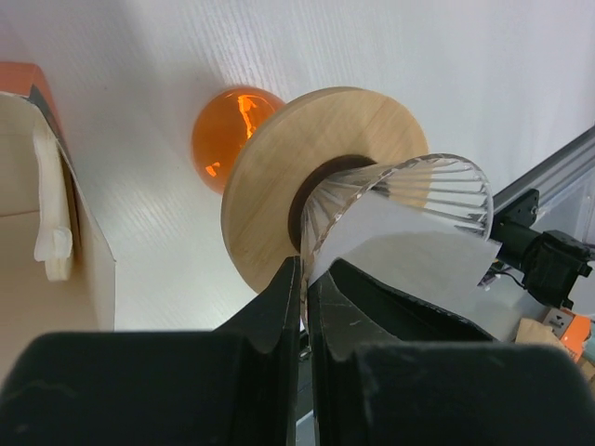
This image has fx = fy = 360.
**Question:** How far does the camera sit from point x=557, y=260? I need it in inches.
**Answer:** 17.6 in

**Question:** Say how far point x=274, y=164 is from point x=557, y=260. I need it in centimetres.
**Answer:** 44.7 cm

